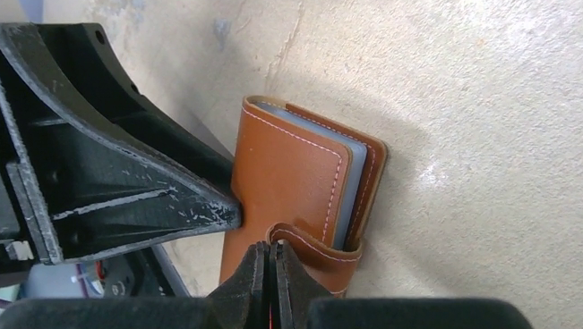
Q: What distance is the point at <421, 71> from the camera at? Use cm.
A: Depth: 14.2cm.
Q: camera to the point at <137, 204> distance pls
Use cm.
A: About 17.4cm from the camera.
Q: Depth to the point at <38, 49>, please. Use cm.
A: Estimated at 14.8cm.
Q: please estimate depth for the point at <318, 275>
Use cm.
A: Roughly 15.5cm from the viewpoint.
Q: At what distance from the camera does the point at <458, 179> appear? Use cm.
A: Close to 13.8cm.
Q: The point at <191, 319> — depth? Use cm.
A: The depth is 3.3cm.
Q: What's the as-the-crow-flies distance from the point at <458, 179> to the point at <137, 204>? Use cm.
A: Approximately 13.4cm.
